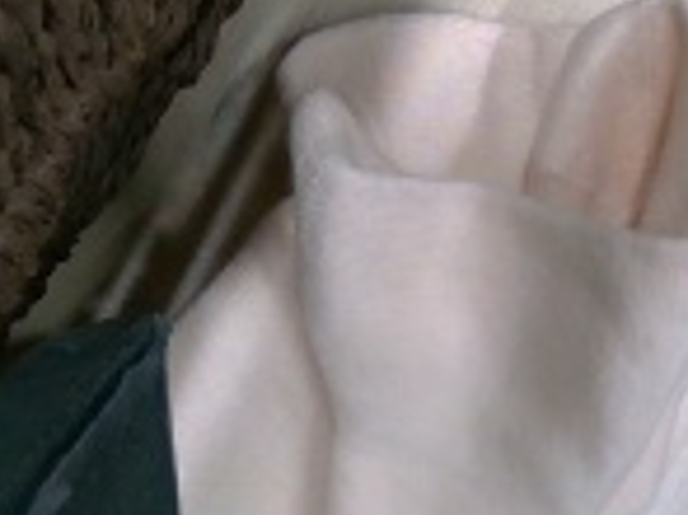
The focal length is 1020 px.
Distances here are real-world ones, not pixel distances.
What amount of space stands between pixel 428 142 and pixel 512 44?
2.6 centimetres

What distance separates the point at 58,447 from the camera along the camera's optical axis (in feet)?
0.247

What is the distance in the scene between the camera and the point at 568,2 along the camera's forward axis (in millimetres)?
200

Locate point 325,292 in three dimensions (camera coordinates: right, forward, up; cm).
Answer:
(-0.2, 14.9, -0.5)

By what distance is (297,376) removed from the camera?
0.517 ft

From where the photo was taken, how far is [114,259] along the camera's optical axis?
185mm

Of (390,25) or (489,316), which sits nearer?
(489,316)

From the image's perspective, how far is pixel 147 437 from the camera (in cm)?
9.3

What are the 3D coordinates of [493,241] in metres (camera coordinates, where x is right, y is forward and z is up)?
(0.022, 0.146, 0.002)

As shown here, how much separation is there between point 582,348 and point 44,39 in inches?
3.48

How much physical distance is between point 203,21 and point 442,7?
2.05 inches

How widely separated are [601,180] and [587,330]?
49mm

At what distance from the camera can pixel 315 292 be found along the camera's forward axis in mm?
149

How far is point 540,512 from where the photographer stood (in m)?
0.153

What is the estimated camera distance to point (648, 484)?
0.635ft

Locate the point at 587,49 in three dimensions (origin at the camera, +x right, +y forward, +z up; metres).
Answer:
(0.046, 0.188, 0.039)

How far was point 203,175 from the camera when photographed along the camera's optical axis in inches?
7.39

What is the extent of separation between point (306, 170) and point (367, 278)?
18mm

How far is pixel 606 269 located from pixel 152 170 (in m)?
0.086
